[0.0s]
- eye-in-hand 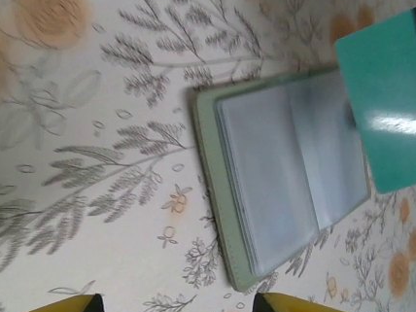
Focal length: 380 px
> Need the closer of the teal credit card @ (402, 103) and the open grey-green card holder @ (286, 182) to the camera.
the teal credit card
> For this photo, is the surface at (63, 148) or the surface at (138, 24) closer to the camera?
the surface at (63, 148)
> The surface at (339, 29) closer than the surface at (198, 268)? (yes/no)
no
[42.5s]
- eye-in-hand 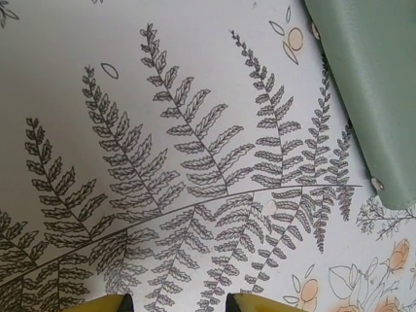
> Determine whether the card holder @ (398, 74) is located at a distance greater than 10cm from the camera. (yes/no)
yes
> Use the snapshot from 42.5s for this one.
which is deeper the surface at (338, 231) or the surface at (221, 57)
the surface at (338, 231)
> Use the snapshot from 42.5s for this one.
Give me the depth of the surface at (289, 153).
approx. 13.8cm
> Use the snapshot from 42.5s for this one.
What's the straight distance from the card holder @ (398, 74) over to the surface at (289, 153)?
approx. 5.0cm
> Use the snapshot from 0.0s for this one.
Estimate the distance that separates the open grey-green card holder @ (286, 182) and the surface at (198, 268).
approx. 7.1cm
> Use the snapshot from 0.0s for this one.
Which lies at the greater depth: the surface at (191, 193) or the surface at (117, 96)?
the surface at (191, 193)
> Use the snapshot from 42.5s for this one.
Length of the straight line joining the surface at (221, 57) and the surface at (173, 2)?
approx. 2.1cm
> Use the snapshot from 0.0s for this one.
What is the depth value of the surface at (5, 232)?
approx. 12.6cm
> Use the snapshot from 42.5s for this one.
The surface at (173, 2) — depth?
approx. 10.0cm
